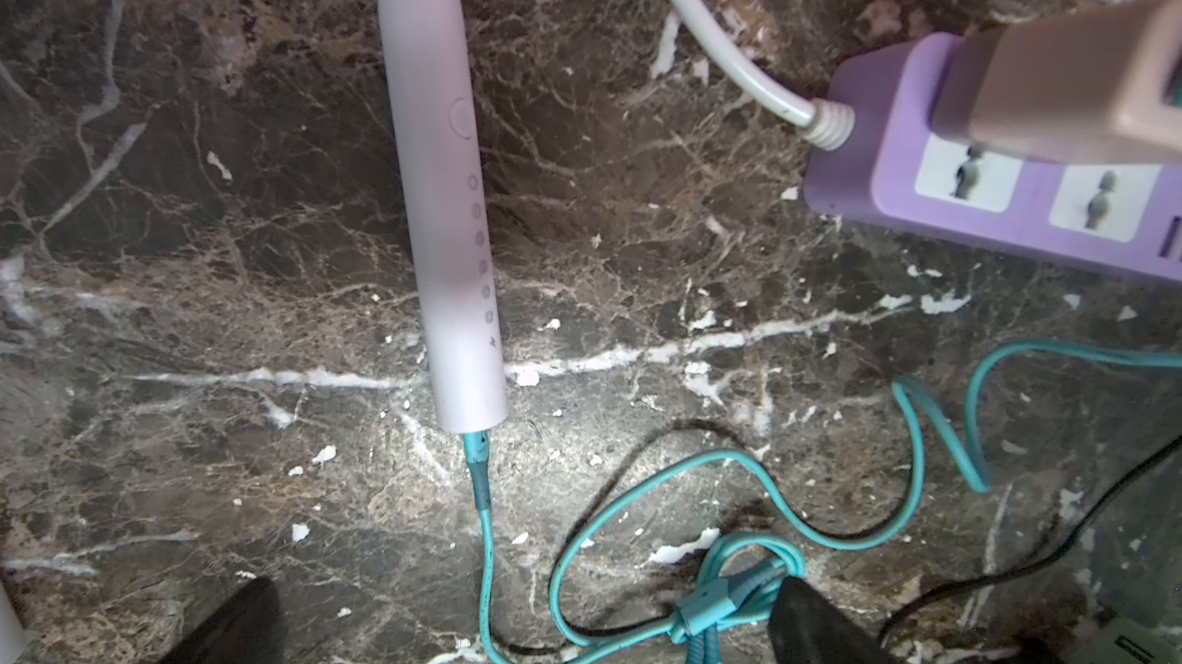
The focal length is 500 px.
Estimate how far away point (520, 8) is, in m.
0.156
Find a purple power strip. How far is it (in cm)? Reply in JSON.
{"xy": [980, 195], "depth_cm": 15.4}
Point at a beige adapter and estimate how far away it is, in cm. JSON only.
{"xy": [1098, 88], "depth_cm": 10.7}
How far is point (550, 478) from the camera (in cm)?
19.2
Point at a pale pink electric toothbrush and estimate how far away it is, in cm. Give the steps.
Pixel: (440, 195)
Endpoints: (399, 163), (479, 153)
Size in the image = √((479 - 399)² + (163 - 153)²) = 81 px
True size ≈ 2.3 cm
Distance = focal length × true size / size in the image = 500 × 2.3 / 81 = 14.2 cm
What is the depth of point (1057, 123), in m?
0.115
